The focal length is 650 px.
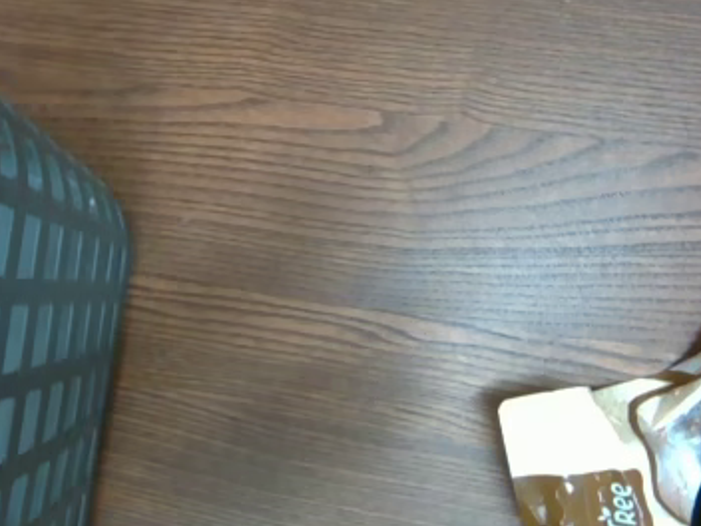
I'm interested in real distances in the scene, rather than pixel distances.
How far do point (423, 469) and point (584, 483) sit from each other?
0.09m

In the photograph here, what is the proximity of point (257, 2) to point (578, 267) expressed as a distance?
0.26 meters

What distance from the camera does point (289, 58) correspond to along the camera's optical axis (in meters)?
0.41

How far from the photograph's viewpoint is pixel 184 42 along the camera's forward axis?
416 millimetres

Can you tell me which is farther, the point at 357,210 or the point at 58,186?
the point at 357,210

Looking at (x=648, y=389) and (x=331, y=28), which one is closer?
(x=648, y=389)

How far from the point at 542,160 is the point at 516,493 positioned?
0.20 metres

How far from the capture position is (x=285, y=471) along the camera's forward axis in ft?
1.29

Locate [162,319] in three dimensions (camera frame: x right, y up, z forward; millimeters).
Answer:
(-120, -36, 404)

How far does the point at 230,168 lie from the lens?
0.41 meters

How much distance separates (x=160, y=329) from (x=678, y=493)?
0.36 metres

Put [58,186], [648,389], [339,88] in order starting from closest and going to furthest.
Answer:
[58,186]
[648,389]
[339,88]

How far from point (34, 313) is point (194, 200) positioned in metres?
0.17

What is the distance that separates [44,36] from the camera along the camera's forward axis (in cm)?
42.0

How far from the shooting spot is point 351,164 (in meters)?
0.41

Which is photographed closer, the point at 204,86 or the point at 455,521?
the point at 455,521

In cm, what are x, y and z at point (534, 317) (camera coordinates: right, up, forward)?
(10.9, -3.3, 39.4)

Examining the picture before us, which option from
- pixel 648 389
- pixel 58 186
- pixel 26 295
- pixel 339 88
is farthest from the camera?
pixel 339 88

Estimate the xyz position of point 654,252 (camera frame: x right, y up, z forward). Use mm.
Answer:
(179, 6, 394)

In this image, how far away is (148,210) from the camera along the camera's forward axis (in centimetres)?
40.9

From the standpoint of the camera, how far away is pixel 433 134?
0.41 metres

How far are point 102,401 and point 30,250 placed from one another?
0.521 feet

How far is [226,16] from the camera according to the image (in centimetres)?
41.6
